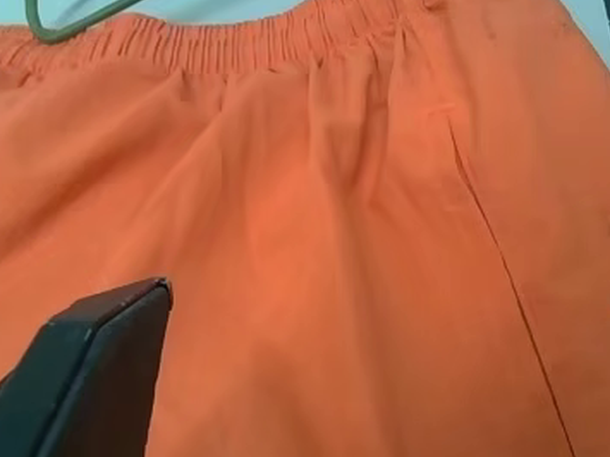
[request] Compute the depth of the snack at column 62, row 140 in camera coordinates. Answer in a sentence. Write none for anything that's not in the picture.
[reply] none
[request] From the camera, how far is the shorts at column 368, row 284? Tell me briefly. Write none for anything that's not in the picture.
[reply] Around 182 mm.
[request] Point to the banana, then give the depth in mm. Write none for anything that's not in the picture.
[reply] none
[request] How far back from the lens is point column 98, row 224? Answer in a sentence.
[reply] That's 211 mm.
